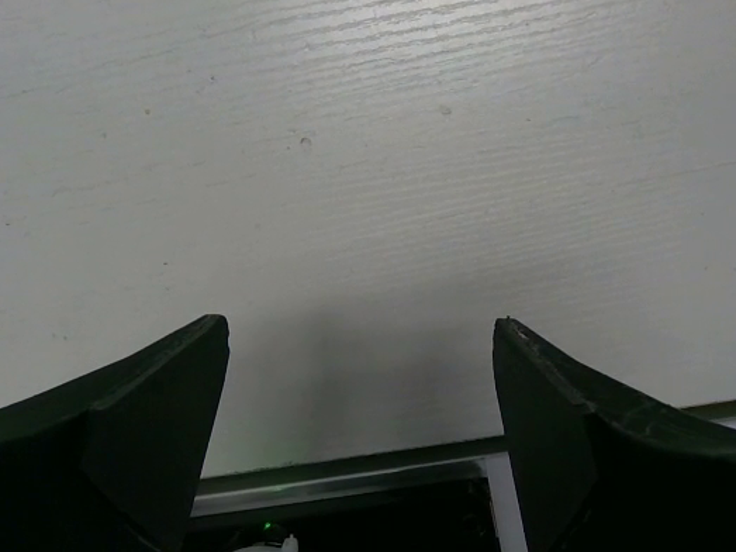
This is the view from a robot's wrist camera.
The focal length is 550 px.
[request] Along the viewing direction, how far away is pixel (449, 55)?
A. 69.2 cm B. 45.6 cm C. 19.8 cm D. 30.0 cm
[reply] C
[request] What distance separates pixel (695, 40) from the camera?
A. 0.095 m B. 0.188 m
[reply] B
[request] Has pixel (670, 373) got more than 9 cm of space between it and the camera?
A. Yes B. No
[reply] A
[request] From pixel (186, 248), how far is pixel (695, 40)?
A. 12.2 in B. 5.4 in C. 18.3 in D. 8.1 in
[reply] D
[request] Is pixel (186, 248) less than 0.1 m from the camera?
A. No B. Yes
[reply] A
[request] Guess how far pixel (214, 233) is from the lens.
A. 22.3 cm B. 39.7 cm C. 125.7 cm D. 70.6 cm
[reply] A
